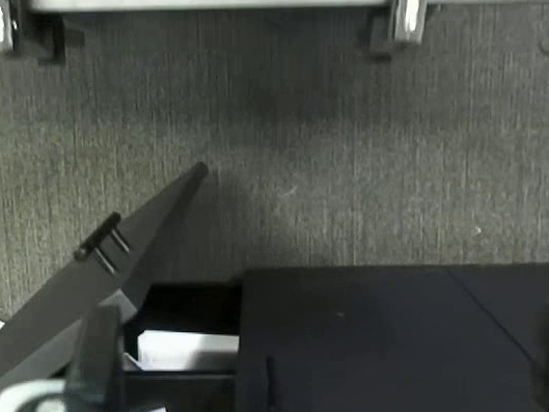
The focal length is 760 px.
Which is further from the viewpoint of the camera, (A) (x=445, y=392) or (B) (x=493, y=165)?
(B) (x=493, y=165)

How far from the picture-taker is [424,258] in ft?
4.245

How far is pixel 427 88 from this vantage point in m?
1.247

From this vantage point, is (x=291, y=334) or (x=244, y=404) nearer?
(x=244, y=404)

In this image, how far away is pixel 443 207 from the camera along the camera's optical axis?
4.192ft

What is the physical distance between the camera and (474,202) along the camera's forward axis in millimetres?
1275

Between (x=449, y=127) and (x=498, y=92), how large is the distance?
8.8 cm

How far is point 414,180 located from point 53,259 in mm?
632

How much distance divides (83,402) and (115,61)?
1.193 m

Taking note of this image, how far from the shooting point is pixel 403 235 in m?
1.288

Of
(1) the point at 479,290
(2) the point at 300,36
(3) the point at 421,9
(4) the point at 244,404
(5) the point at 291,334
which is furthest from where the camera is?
(2) the point at 300,36

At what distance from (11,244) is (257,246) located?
0.436m

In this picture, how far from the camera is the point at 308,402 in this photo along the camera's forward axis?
2.339 ft

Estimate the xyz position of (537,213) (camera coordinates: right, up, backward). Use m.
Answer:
(0.418, -0.014, -1.275)

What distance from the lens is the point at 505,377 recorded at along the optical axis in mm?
778

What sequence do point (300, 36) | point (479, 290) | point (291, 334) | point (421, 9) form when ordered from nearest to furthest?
point (421, 9) → point (291, 334) → point (479, 290) → point (300, 36)

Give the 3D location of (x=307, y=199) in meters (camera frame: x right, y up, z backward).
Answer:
(0.053, 0.009, -1.282)

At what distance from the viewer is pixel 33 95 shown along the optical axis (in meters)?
1.266

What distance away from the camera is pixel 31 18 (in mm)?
532

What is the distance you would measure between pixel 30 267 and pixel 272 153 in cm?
47.4

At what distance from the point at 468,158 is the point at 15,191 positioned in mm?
762

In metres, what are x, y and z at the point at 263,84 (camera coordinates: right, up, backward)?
(-0.021, 0.196, -1.253)

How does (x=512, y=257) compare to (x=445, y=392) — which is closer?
(x=445, y=392)
